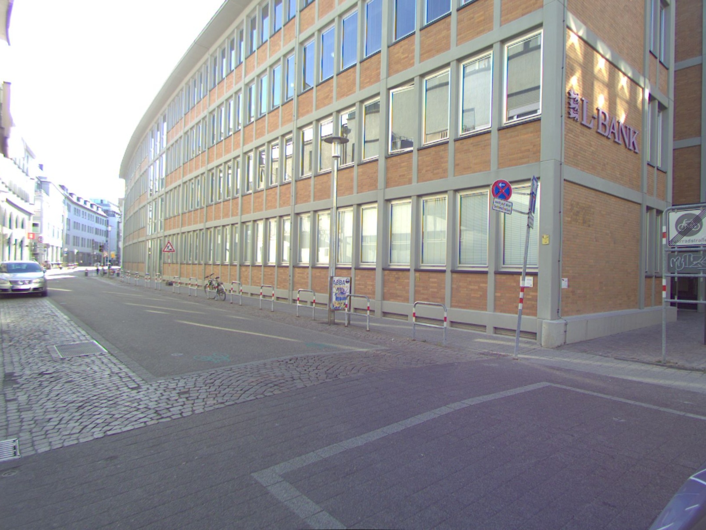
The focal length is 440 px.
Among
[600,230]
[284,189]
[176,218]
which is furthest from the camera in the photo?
[176,218]

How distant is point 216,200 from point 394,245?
14.4 metres

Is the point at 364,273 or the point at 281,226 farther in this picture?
the point at 281,226

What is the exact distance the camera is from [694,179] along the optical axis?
17.9 m

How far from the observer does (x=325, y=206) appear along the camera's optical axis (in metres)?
15.4

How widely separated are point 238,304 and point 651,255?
535 inches

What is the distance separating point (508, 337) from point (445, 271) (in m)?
2.37

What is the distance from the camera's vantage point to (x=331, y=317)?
38.5ft

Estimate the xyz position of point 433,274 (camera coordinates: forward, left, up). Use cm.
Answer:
(1158, -213, -23)

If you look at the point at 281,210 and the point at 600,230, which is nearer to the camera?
the point at 600,230

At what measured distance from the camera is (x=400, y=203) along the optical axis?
1278 centimetres

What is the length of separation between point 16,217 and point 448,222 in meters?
62.3

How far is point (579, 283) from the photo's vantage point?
9.89m

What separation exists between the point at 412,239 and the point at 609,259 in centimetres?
492

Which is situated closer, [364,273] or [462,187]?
[462,187]

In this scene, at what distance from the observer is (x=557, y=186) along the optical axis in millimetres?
9101

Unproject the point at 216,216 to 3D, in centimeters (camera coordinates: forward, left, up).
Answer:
(2374, 740, 254)

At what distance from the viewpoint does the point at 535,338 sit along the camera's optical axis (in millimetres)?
9360

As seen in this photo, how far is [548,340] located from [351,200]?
755 cm

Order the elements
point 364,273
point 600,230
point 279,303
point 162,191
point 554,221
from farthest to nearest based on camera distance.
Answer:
1. point 162,191
2. point 279,303
3. point 364,273
4. point 600,230
5. point 554,221

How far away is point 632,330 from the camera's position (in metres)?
11.1

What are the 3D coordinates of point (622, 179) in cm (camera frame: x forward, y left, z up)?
(1148, -708, 214)

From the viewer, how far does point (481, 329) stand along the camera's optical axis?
34.3 ft
